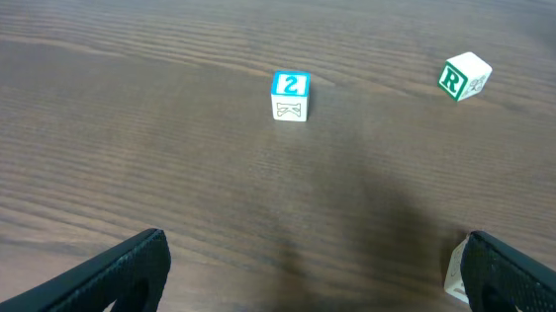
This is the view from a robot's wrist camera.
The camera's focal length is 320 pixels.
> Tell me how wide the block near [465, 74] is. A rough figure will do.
43 millimeters
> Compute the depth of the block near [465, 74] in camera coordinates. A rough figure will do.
281 millimeters
